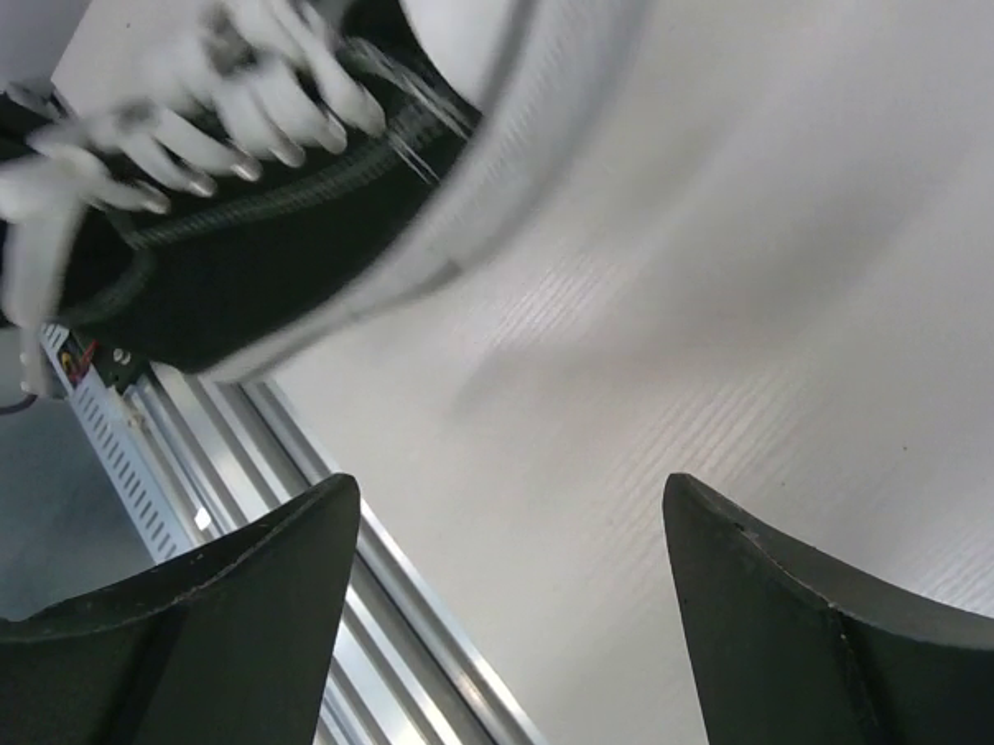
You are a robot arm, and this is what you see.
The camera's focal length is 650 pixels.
To be in line with the black-and-white sneaker, the fingertips should slide 5.6 cm to the left.
The gripper's remaining advance to be level with the black-and-white sneaker is 7.5 cm.
